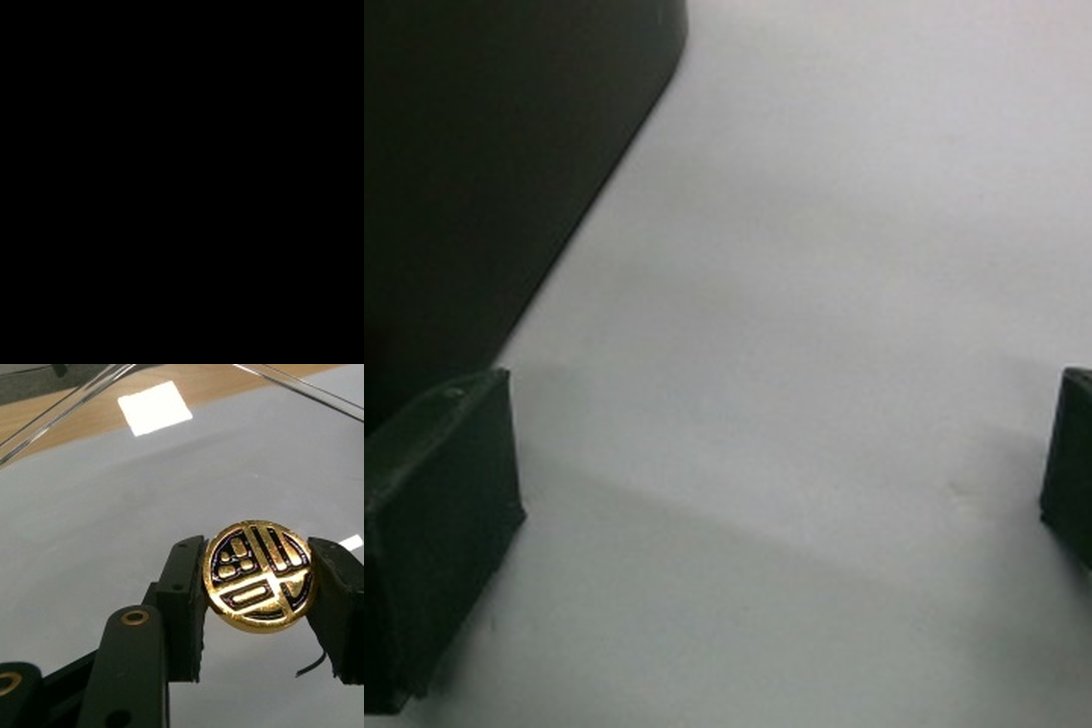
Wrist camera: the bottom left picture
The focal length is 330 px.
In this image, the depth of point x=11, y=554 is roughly 20.8 cm.
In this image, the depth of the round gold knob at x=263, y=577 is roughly 8.8 cm.
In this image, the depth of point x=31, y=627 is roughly 18.6 cm.
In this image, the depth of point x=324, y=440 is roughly 23.8 cm.
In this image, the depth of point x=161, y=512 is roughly 21.6 cm.
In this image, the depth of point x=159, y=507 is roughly 21.7 cm.
